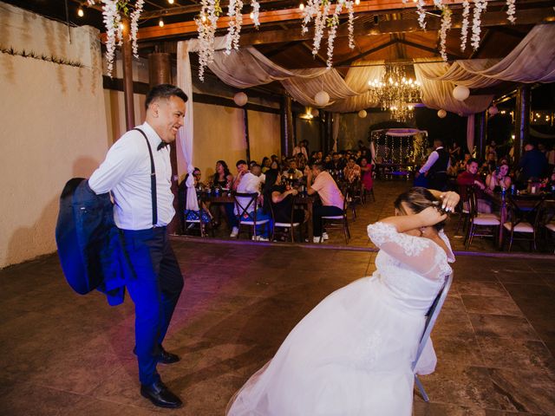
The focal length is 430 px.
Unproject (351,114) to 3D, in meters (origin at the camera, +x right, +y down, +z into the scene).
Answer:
(3.74, -4.71, 21.94)

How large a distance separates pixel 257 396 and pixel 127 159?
1364mm

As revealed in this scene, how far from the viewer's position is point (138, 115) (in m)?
7.82

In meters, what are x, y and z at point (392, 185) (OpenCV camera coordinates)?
(3.95, -0.79, 14.94)

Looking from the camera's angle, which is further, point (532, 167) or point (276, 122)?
point (276, 122)

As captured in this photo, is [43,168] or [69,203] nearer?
[69,203]

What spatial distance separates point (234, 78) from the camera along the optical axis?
22.0 ft

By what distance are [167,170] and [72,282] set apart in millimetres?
801

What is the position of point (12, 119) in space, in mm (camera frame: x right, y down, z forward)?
(-3022, -1014, 4957)

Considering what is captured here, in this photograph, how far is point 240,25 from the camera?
18.9 ft

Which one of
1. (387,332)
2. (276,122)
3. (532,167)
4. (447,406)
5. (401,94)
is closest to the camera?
(387,332)

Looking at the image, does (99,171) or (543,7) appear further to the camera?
(543,7)

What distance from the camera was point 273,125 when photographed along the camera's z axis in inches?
590

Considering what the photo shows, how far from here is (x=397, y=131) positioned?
19.2 metres

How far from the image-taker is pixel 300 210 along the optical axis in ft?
20.9

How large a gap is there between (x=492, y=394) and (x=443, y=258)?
1085 millimetres

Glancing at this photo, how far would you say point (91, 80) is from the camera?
6074 mm

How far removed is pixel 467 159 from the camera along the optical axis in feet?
35.2

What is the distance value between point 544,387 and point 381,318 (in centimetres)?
126

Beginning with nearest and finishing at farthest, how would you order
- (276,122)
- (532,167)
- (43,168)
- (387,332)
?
1. (387,332)
2. (43,168)
3. (532,167)
4. (276,122)

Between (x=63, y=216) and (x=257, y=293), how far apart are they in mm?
2093

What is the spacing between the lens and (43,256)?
547 centimetres

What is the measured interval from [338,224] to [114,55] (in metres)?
4.78
